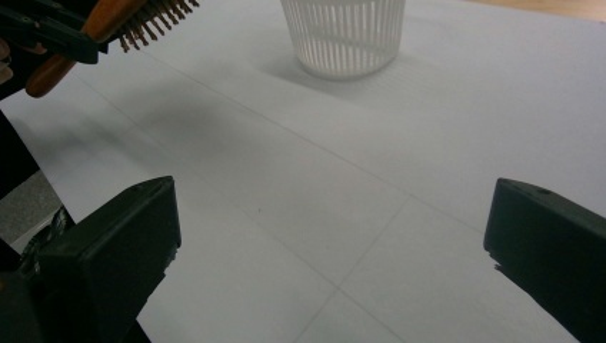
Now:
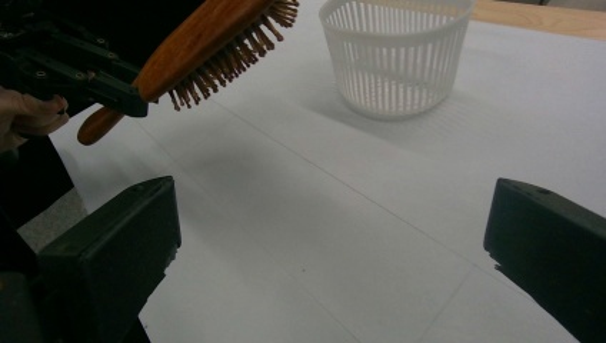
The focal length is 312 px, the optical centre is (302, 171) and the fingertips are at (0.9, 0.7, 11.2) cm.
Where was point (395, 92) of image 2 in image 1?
[345, 53]
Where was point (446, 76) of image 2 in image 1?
[392, 39]
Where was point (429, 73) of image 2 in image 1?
[376, 36]
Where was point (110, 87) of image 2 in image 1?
[59, 32]
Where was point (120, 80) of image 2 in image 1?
[68, 26]
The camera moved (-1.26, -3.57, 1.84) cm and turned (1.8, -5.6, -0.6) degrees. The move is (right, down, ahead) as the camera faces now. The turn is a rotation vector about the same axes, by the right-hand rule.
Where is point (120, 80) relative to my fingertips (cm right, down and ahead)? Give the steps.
In image 1: (68, 26)
Lens distortion: small
Without the rotation = (68, 26) rotated by (-1.8, 5.6, 0.6) degrees = (117, 44)
Disparity in y = 44 − 80 = -36 px
Pixels from centre = 44 − 171 = -127 px
Depth = (focal length × move down − pixels from centre × move ahead) / disparity = (312 × (-3.57) − (-127) × 1.84) / (-36) = (-1113.84 − (-233.68)) / (-36) = -880.16 / (-36) = 24.4 cm
Right of the camera = (x − centre x) × depth / focal length = (120 − 302) × 24.4 / 312 = -14.2 cm
Down from the camera = (y − centre y) × depth / focal length = (80 − 171) × 24.4 / 312 = -7.1 cm
Offset = (right, down, depth) − fingertips = (-14.2, -7.1, 24.4) − (0.9, 0.7, 11.2) = (-15.1, -7.8, 13.2) cm
Between the fingers? no
